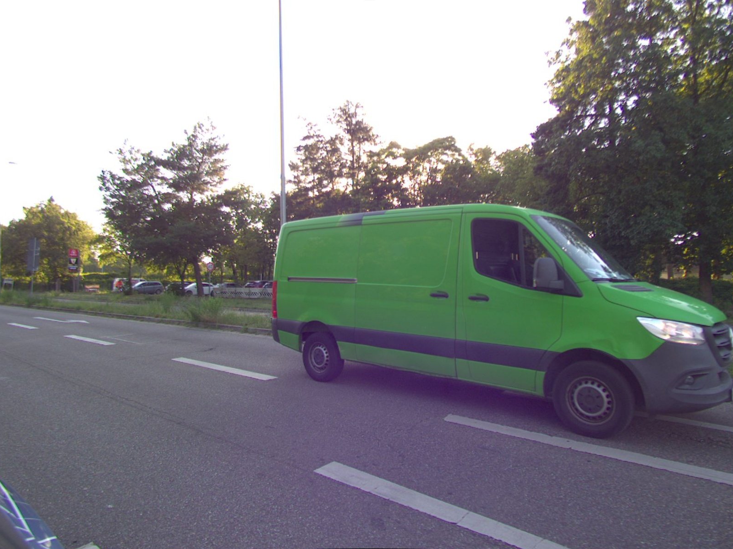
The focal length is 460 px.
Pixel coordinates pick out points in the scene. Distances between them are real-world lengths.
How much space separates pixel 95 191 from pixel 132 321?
929 inches

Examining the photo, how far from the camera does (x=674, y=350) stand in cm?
407

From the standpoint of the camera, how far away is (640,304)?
13.8ft

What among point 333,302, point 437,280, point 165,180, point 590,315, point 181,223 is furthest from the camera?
point 165,180

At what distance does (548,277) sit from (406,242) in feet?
5.81

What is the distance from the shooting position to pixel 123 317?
17.9m

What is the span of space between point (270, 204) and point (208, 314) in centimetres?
5175

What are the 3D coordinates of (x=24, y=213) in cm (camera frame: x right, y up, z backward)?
(-5121, 887, -6908)

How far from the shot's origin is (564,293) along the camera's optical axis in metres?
4.36

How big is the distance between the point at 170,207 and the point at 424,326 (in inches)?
1712

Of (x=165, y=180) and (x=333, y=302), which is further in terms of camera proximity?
(x=165, y=180)

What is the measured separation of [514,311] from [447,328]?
2.66 ft

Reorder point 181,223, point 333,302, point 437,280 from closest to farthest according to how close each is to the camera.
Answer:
point 437,280 < point 333,302 < point 181,223

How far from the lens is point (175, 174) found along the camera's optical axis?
1513 inches

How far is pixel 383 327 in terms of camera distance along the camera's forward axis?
5.72 meters

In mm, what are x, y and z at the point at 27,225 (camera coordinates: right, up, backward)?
(-49412, 6897, -67423)

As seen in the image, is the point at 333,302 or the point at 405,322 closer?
the point at 405,322

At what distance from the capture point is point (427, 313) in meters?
5.28

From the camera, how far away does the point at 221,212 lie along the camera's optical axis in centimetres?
4461

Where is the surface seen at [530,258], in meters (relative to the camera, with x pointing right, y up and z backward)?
(1.66, 0.16, -4.60)

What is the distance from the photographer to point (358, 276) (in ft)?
19.9

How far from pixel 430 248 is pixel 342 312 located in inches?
61.4
